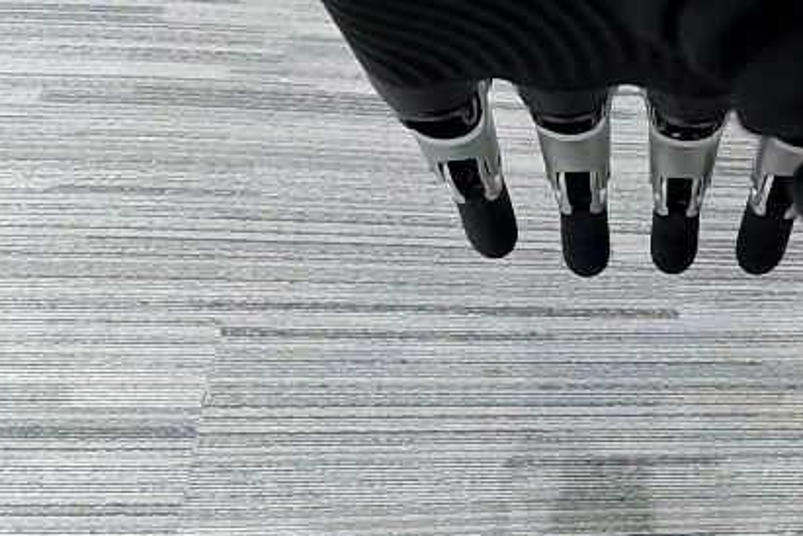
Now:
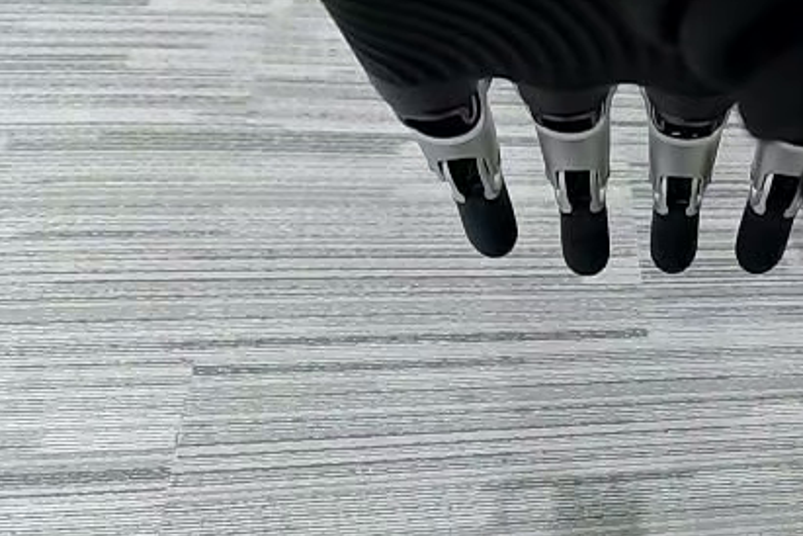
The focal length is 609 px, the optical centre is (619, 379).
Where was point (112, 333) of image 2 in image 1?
[142, 290]
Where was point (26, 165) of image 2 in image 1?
[60, 117]
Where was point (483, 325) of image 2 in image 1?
[511, 299]
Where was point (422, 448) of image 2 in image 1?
[447, 421]
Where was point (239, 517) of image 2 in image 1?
[263, 480]
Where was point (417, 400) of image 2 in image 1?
[442, 371]
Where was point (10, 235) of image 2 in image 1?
[43, 187]
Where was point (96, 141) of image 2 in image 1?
[130, 95]
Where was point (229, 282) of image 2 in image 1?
[259, 244]
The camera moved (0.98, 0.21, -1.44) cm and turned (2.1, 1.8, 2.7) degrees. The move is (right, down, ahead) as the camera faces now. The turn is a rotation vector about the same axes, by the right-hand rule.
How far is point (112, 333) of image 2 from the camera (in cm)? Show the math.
Match in image 1: (142, 290)
Lens distortion: small
Without the rotation = (142, 290) rotated by (-2.1, -1.8, -2.7) degrees = (109, 334)
Disparity in x = 109 - 112 = -3 px, too small to triangulate
Estimated depth ~ 61.7 cm
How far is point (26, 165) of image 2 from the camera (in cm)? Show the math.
Match in image 1: (60, 117)
Lens distortion: small
Without the rotation = (60, 117) rotated by (-2.1, -1.8, -2.7) degrees = (21, 163)
Disparity in x = 21 - 26 = -5 px, too small to triangulate
Estimated depth ~ 67.8 cm
